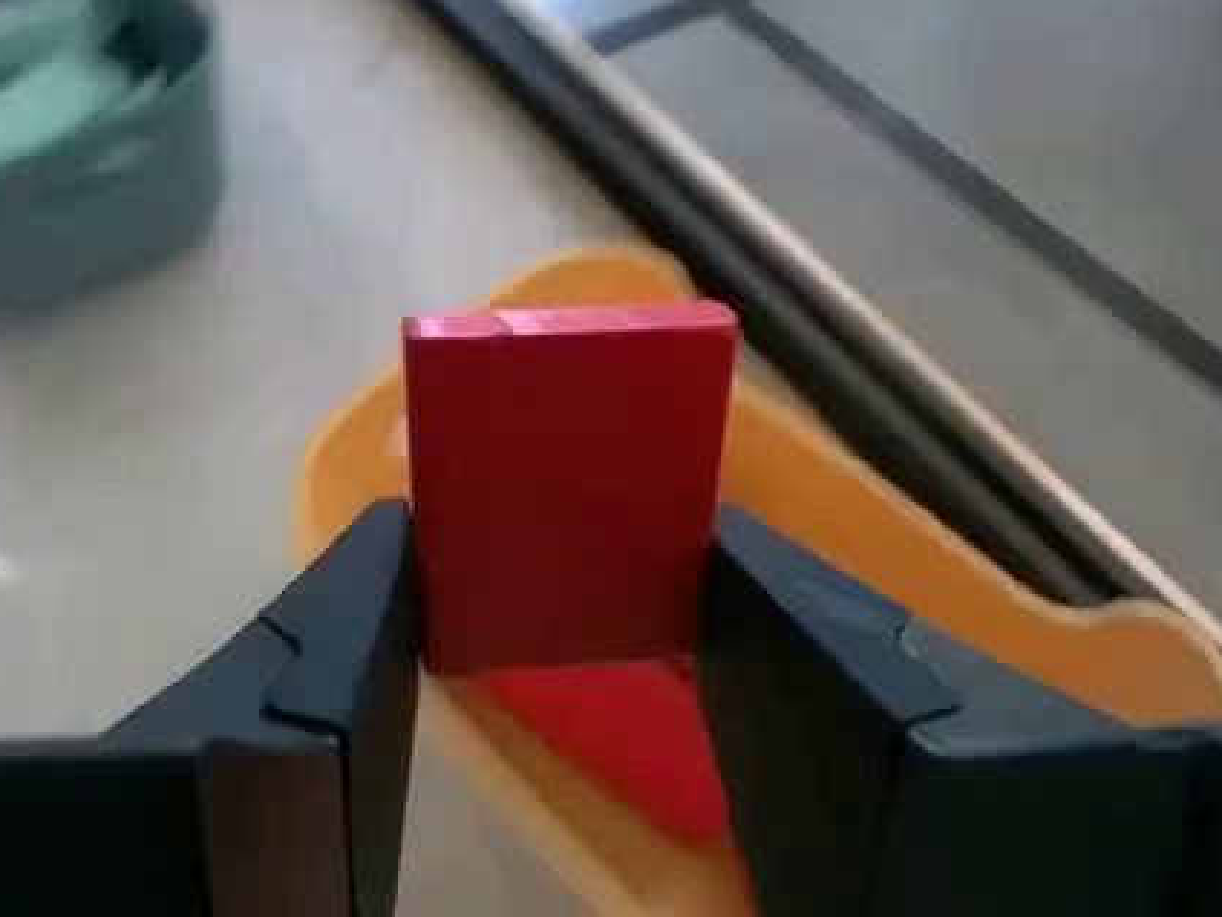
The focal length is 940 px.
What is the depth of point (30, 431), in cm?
24.5
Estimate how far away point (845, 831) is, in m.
0.069
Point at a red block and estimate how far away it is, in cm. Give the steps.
Pixel: (563, 396)
Opposite edges: (412, 496), (717, 478)
Apparent size = sqrt((717 - 412)^2 + (496 - 478)^2) = 306 px
Physical size: about 2.9 cm
Distance from the camera = focal length * physical size / apparent size = 940 * 2.9 / 306 = 8.9 cm
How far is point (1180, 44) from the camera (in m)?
1.746
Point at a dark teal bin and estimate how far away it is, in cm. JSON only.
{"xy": [76, 214], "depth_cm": 24.1}
